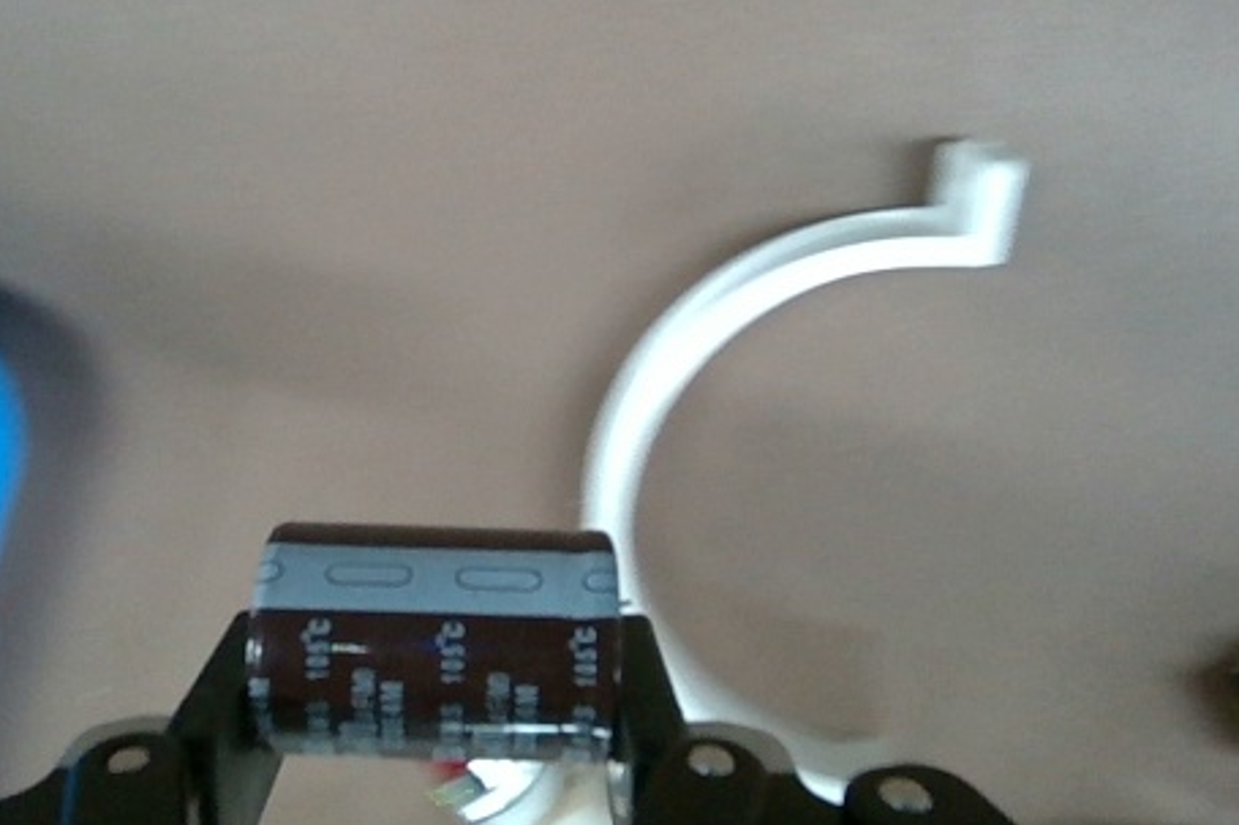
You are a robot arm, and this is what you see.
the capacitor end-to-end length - 4.7 cm
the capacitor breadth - 3.0 cm
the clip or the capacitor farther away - The clip
